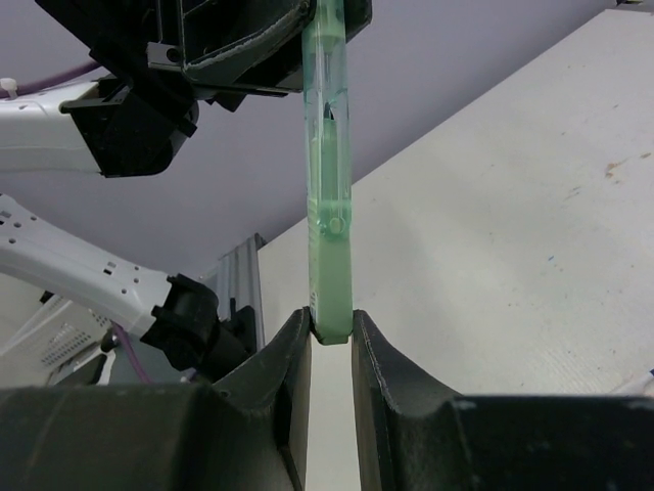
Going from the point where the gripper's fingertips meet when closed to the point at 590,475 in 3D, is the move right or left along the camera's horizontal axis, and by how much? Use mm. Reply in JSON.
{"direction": "right", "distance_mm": 20}

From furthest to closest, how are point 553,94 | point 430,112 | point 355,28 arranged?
1. point 430,112
2. point 553,94
3. point 355,28

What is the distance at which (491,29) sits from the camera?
649 millimetres

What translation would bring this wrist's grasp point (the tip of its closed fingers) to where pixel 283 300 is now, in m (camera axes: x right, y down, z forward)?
(-0.076, 0.054, 0.452)

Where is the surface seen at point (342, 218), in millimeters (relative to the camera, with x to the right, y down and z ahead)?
(2, -11, 128)

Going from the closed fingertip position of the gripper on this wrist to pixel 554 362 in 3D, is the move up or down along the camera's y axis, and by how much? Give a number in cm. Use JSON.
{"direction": "down", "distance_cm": 7.4}

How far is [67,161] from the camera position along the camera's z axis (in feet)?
0.97

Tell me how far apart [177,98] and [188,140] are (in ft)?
1.31

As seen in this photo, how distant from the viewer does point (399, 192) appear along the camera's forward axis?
61.5 cm

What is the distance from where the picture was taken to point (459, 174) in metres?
0.56

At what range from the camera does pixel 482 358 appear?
1.210ft

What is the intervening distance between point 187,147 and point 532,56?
1.994 feet

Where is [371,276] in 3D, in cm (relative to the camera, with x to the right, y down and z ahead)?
(4.7, 3.2, 52.7)

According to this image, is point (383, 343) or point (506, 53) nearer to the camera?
point (383, 343)

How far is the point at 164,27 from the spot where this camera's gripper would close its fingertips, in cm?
14.9

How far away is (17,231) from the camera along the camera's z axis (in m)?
0.39

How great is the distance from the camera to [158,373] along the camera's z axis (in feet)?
2.13

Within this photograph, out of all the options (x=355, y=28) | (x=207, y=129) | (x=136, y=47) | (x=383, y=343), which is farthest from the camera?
(x=207, y=129)

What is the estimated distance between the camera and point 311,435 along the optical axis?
1.376 ft

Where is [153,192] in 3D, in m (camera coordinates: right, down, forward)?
(-0.312, -0.102, 0.689)

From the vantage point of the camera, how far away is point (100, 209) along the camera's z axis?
686 millimetres

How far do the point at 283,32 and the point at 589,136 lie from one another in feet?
1.54

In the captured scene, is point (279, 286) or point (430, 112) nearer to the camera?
point (279, 286)

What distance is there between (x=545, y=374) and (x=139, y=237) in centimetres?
67.9

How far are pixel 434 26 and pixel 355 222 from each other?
1.098ft

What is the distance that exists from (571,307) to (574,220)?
0.347 feet

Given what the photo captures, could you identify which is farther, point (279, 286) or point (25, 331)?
point (25, 331)
